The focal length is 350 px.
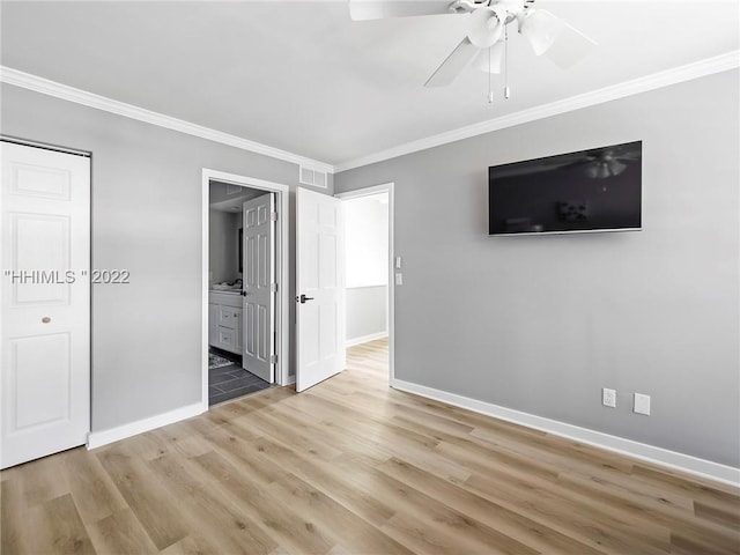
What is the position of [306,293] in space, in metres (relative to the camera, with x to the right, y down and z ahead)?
(-0.67, 0.17, 3.72)

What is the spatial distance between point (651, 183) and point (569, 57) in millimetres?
1293

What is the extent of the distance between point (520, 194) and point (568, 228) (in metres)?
0.45

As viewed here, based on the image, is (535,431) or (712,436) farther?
(535,431)

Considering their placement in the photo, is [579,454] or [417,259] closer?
[579,454]

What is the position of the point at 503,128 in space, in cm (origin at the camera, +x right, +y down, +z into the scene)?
(114, -127, 298)

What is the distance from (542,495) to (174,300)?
9.94 feet

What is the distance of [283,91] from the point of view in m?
2.50

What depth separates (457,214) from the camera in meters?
3.28

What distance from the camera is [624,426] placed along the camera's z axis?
2.46 meters

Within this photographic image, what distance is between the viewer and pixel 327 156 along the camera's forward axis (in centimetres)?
396

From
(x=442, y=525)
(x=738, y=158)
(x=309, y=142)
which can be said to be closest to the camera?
(x=442, y=525)

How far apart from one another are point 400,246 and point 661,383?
7.77 feet

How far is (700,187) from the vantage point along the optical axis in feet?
7.24

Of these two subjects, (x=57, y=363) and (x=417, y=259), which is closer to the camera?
(x=57, y=363)

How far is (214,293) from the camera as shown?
5285mm

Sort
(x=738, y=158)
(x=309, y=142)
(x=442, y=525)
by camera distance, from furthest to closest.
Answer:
(x=309, y=142) > (x=738, y=158) > (x=442, y=525)

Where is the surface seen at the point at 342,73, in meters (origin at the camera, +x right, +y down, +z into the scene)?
(-0.18, -1.33, 2.27)

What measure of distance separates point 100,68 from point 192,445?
2.61 meters

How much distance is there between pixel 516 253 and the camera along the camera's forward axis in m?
2.93

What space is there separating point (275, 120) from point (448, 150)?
1599 mm

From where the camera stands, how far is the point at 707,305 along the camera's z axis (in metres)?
2.20

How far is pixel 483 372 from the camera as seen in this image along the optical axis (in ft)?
10.2
